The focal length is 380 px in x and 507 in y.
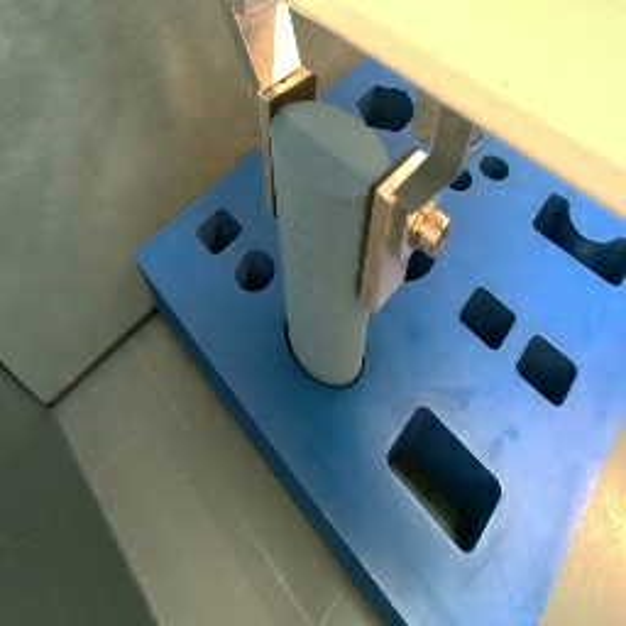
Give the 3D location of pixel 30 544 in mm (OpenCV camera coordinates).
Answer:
(-112, 70, 155)

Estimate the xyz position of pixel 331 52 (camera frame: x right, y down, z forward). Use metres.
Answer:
(0.021, -0.164, 0.316)

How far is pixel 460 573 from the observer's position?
0.474 feet

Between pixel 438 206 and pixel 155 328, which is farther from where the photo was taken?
pixel 155 328

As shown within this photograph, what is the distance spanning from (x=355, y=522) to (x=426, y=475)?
6.6 centimetres

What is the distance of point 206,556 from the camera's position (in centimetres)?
19.5

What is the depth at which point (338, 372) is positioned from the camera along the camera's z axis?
172mm

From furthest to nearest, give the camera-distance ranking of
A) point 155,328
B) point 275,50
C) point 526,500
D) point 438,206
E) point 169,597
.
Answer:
point 155,328
point 438,206
point 169,597
point 526,500
point 275,50

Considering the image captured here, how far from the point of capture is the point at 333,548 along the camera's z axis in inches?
6.80

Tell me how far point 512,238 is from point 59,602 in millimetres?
252

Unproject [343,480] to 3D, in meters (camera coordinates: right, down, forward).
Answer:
(0.016, 0.052, 0.161)

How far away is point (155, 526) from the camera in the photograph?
0.664 ft

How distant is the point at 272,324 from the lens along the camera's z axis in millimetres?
196

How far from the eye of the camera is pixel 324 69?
0.314 metres

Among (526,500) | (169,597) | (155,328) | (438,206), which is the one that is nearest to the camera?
(526,500)

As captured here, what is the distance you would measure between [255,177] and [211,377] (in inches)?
3.90

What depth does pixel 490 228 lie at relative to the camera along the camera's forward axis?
0.720 feet

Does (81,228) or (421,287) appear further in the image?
(81,228)

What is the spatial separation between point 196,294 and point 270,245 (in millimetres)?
46

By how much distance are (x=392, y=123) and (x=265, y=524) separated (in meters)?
0.229

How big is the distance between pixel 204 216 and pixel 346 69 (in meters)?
0.174

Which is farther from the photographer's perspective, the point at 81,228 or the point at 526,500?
the point at 81,228

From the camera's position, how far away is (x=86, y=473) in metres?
0.216
